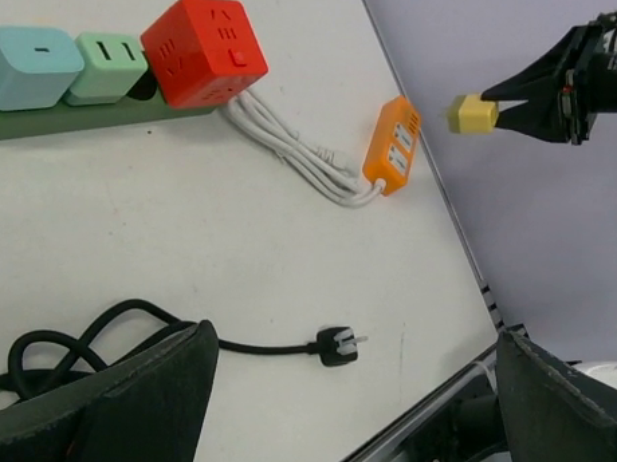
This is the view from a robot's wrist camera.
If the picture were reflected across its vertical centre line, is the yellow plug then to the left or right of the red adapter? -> left
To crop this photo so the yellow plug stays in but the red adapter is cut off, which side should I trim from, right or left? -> left
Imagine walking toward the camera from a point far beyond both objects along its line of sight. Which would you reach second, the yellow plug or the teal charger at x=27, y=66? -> the teal charger
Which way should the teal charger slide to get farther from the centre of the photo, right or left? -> left
